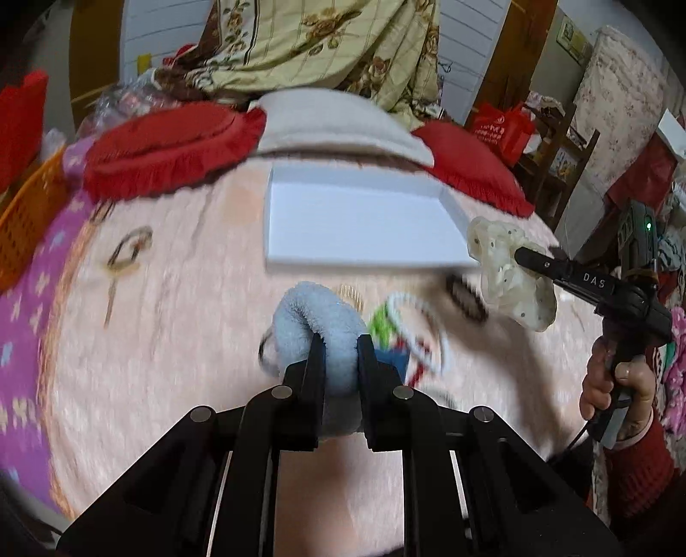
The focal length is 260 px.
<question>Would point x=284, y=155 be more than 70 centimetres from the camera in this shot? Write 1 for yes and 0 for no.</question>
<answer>0</answer>
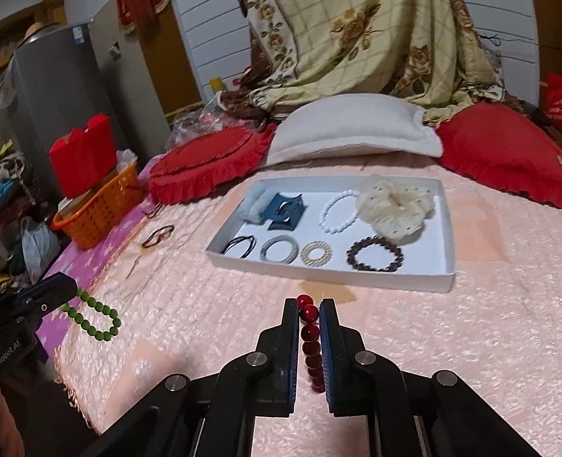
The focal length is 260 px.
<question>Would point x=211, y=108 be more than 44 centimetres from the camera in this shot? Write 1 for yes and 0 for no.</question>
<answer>1</answer>
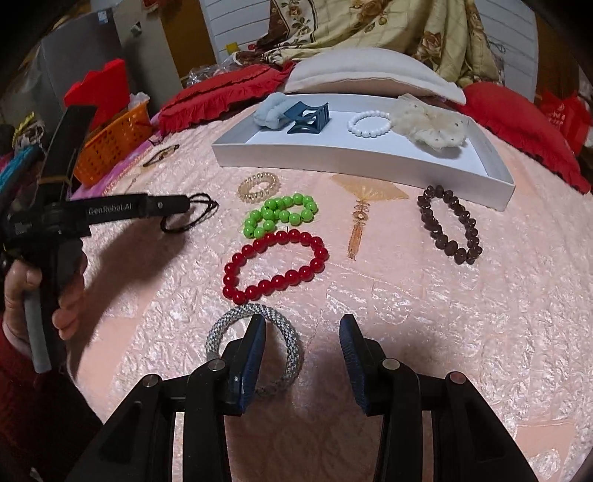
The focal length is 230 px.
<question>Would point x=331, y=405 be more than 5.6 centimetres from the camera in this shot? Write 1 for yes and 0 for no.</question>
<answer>1</answer>
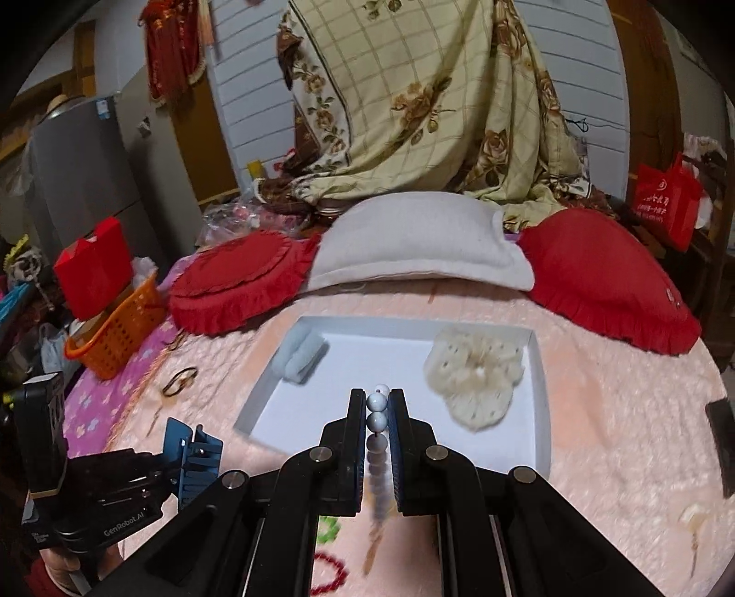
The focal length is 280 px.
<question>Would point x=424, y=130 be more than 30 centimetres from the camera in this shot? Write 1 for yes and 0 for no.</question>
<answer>1</answer>
